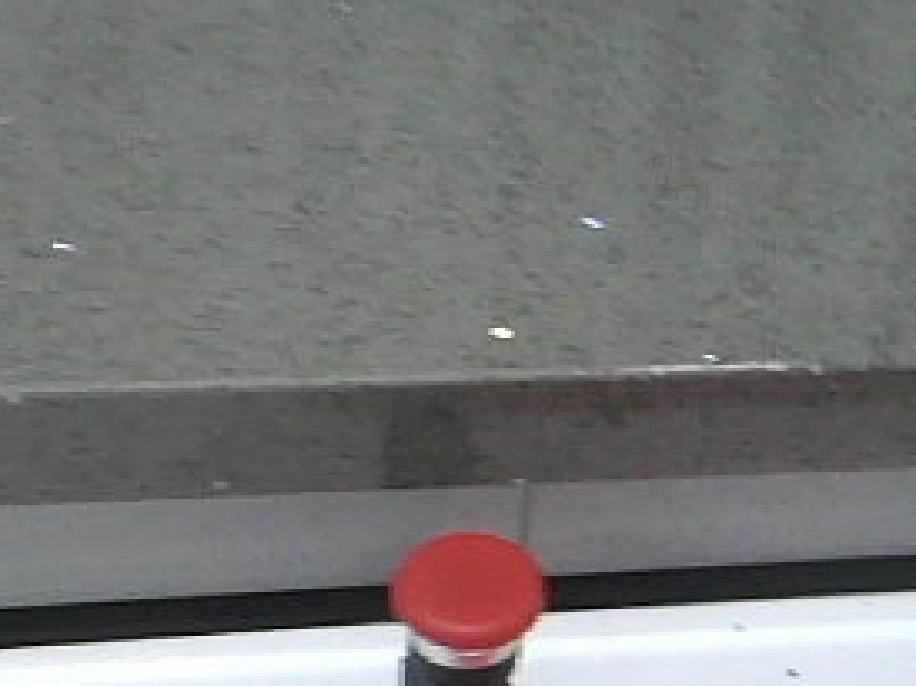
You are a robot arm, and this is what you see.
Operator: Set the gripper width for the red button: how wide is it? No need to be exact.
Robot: Roughly 4 cm
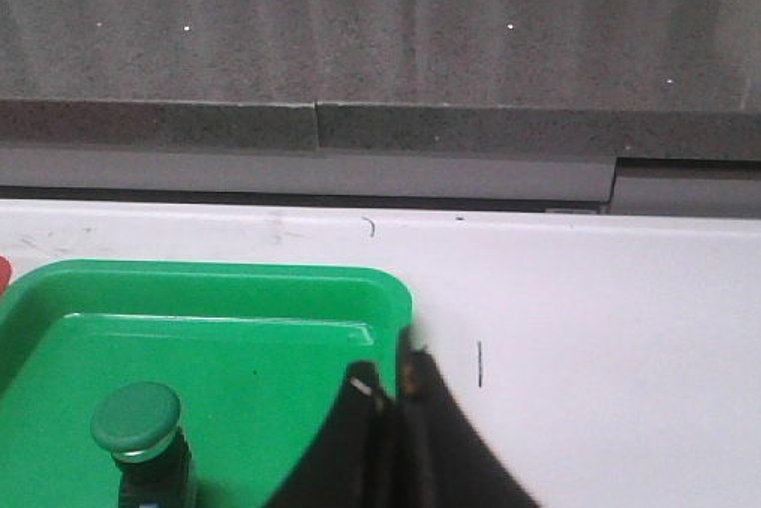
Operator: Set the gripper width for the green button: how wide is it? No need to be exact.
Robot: Roughly 4 cm
